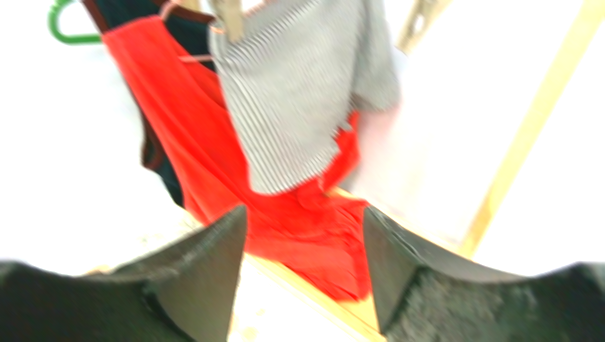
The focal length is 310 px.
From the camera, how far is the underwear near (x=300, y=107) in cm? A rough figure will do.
Around 46 cm.

